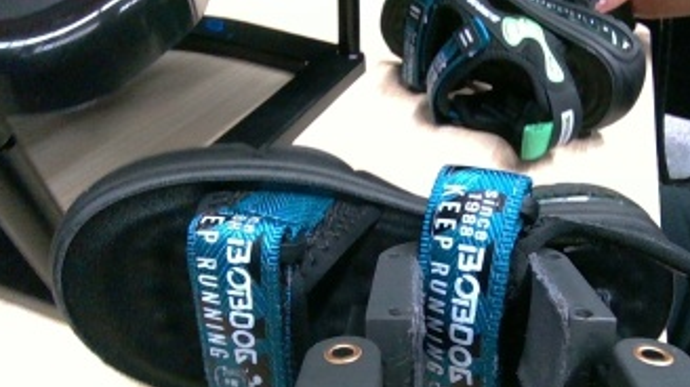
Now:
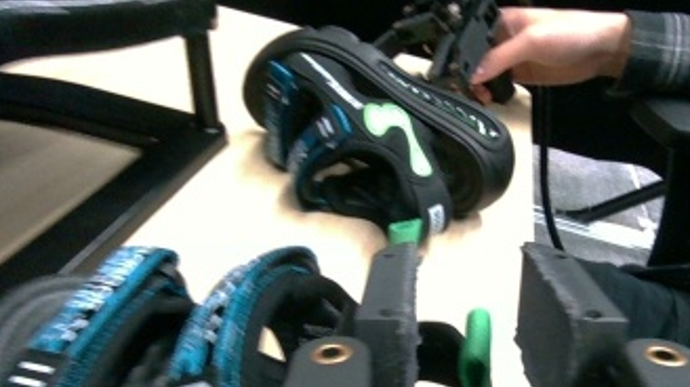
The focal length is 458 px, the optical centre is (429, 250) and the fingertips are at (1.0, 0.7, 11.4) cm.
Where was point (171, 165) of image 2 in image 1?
[323, 83]
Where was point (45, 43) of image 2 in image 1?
out of view
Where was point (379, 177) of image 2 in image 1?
[506, 96]
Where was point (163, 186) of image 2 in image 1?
[320, 98]
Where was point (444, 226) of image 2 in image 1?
[570, 138]
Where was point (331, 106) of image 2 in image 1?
[470, 19]
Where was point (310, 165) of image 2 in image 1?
[449, 74]
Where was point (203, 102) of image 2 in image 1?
[347, 30]
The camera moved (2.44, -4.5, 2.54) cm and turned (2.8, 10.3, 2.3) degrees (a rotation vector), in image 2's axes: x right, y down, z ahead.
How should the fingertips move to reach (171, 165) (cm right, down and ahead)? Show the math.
Same point in image 1: (323, 83)
Lens distortion: small
Corrected for the turn = (323, 83) rotated by (-2.8, -10.3, -2.3) degrees = (227, 105)
Parallax in y = 105 - 165 = -60 px
Pixels from centre = 105 - 250 = -145 px
Depth = (focal length * move down - pixels from centre * move ahead) / parallax = (458 * (-4.5) - (-145) * 2.54) / (-60) = (-2061 - (-368.3)) / (-60) = -1692.7 / (-60) = 28.2 cm
Right of the camera = (x - centre x) * depth / focal length = (171 - 429) * 28.2 / 458 = -15.9 cm
Down from the camera = (y - centre y) * depth / focal length = (165 - 250) * 28.2 / 458 = -5.2 cm
Offset = (right, down, depth) - fingertips = (-15.9, -5.2, 28.2) - (1.0, 0.7, 11.4) = (-16.9, -5.9, 16.8) cm
Would closing now pinch that exact spot? no
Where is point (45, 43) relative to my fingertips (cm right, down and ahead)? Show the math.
Same point in image 1: out of view, so can't triangulate
Depth: about 17.5 cm
Right of the camera: about -14.8 cm
Down from the camera: about -8.0 cm
Offset = (right, down, depth) - fingertips = (-14.8, -8.0, 17.5) - (1.0, 0.7, 11.4) = (-15.8, -8.7, 6.1) cm
Would closing now pinch that exact spot? no
